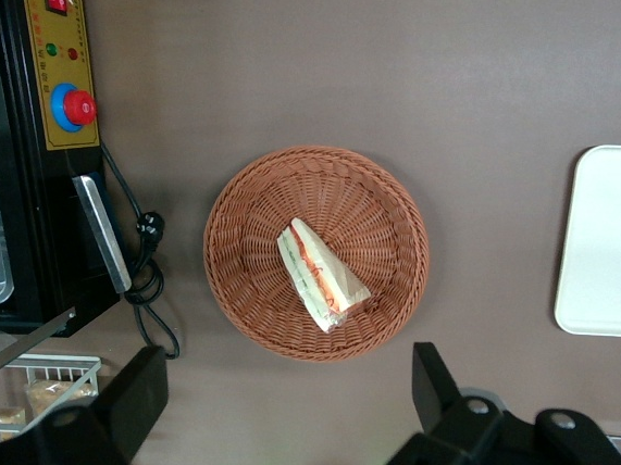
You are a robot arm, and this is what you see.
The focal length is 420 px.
Q: If an opening were sized for the basket at pixel (361,212) but the sandwich needed to pass through, would it be too wide or too narrow?
A: Too wide.
Q: At the same range, which of the sandwich or the basket at pixel (361,212) would return more points to a depth camera?
A: The basket.
